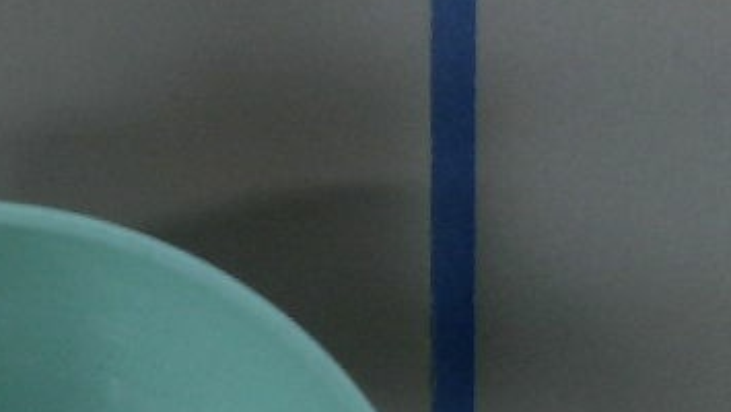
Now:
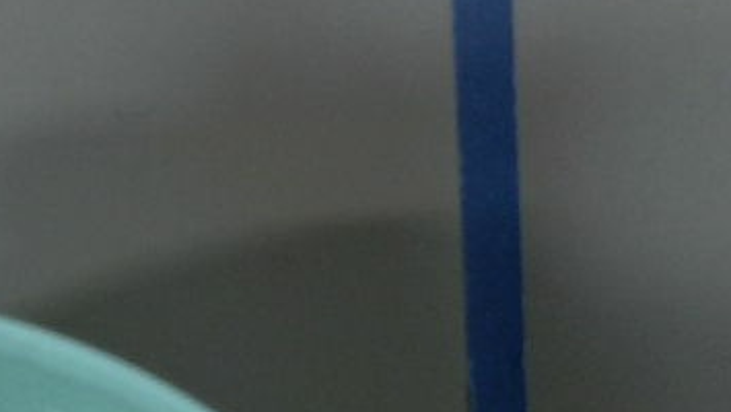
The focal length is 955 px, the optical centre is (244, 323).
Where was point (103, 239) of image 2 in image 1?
[155, 194]
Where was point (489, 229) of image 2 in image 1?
[450, 199]
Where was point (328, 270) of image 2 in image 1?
[326, 225]
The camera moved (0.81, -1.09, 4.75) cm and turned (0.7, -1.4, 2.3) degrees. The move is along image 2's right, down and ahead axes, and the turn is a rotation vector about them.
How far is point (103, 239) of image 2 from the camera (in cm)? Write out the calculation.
Match in image 1: (155, 194)
Lens distortion: small
With the camera's turn undone = (155, 194) rotated by (-0.7, 1.4, -2.3) degrees = (174, 209)
Parallax in x = 174 - 103 = 71 px
Pixels from centre = 174 - 244 = -70 px
Depth = (focal length · move right - pixels from centre · move ahead) / parallax = (955 · 0.81 - (-70) · 4.75) / 71 = (773.55 - (-332.5)) / 71 = 1106.05 / 71 = 15.6 cm
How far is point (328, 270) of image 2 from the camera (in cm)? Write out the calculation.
Match in image 1: (326, 225)
Lens distortion: small
With the camera's turn undone = (326, 225) rotated by (-0.7, 1.4, -2.3) degrees = (346, 233)
Parallax in y = 233 - 270 = -37 px
Pixels from centre = 233 - 323 = -90 px
Depth = (focal length · move down - pixels from centre · move ahead) / parallax = (955 · (-1.09) - (-90) · 4.75) / (-37) = (-1040.95 - (-427.5)) / (-37) = -613.45 / (-37) = 16.6 cm
